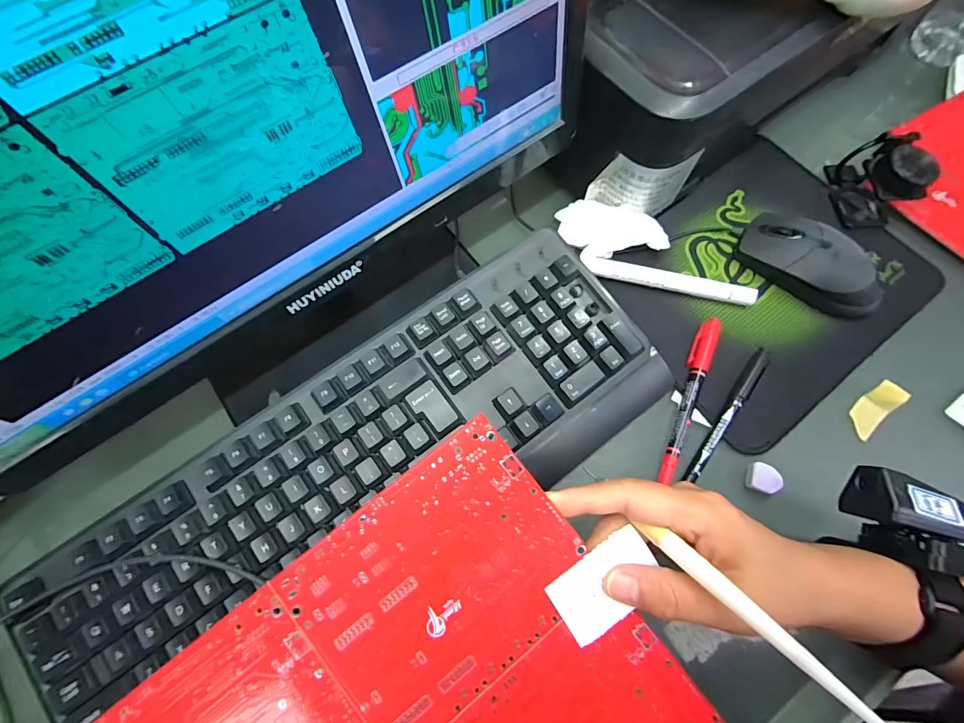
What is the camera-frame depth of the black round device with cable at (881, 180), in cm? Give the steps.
Opposite edges: (833, 209), (931, 153)
Physical span parallel to the image plane ≈ 9.5 cm
Span in the image = √((931 − 833)² + (209 − 153)²) = 113 px
Focal length ≈ 410 px
Depth = focal length × physical span / span in the image = 410 × 9.5 / 113 = 34.5 cm
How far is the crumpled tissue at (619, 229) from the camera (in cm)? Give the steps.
Opposite edges: (555, 219), (668, 239)
Physical span parallel to the image plane ≈ 9.6 cm
Span in the image = √((668 − 555)² + (239 − 219)²) = 115 px
Depth = focal length × physical span / span in the image = 410 × 9.6 / 115 = 34.2 cm
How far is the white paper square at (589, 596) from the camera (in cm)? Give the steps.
Opposite edges: (563, 621), (651, 550)
Physical span parallel to the image plane ≈ 5.7 cm
Span in the image = √((651 − 563)² + (621 − 550)²) = 113 px
Depth = focal length × physical span / span in the image = 410 × 5.7 / 113 = 20.7 cm
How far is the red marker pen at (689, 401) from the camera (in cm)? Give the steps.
Opposite edges: (713, 317), (662, 483)
Physical span parallel to the image plane ≈ 12.9 cm
Span in the image = √((713 − 662)² + (483 − 317)²) = 174 px
Depth = focal length × physical span / span in the image = 410 × 12.9 / 174 = 30.4 cm
